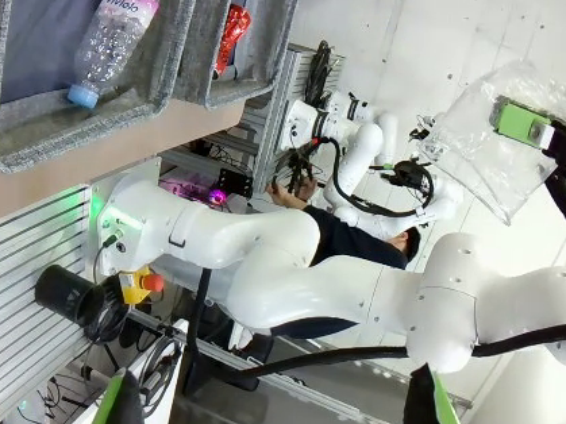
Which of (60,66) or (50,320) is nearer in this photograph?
(60,66)

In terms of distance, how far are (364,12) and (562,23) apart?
1.464 m

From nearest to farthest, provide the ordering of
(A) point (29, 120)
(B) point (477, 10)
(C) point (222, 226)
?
(A) point (29, 120) → (C) point (222, 226) → (B) point (477, 10)

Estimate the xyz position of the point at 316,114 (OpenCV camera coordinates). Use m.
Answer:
(0.145, -0.414, 2.041)

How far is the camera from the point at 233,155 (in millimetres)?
2157

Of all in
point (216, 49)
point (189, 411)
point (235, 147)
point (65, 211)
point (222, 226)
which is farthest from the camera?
point (189, 411)

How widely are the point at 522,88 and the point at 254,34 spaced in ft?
2.122

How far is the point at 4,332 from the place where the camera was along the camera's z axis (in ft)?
2.348

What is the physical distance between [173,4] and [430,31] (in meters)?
3.168

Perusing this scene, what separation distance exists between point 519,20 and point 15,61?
3.481 meters

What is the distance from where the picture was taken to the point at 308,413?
11.734 ft

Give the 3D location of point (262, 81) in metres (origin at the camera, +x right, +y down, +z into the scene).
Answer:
(-0.035, -0.243, 0.892)

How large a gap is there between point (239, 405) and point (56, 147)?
11.428ft

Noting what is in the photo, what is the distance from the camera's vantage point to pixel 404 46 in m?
3.355

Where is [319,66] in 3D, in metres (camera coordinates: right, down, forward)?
(0.167, -0.645, 2.111)

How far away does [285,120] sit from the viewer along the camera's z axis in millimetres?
2020

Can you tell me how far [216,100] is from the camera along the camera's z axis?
2.314ft

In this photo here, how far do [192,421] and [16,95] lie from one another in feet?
11.122

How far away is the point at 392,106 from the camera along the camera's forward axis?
11.497ft

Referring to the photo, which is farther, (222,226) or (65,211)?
(222,226)

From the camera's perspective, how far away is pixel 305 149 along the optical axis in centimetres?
206.6

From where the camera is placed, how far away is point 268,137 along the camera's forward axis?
1.997 meters

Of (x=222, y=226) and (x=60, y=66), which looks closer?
(x=60, y=66)
